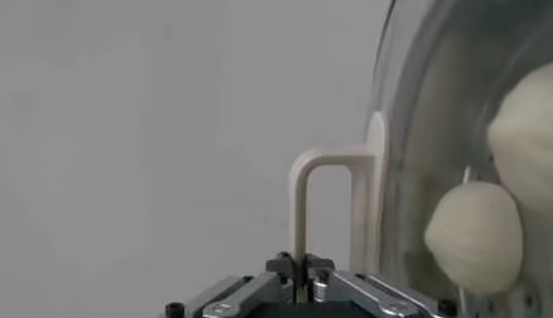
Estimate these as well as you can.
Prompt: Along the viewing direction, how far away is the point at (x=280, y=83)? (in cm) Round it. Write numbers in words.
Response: Fifty-one centimetres.

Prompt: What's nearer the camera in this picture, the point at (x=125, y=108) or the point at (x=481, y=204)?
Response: The point at (x=481, y=204).

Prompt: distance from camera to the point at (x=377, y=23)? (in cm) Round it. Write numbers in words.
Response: Fifty centimetres.

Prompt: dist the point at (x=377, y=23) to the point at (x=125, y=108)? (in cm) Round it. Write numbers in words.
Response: Thirty-three centimetres.

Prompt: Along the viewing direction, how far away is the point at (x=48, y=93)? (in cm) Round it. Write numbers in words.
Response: Fifty-two centimetres.

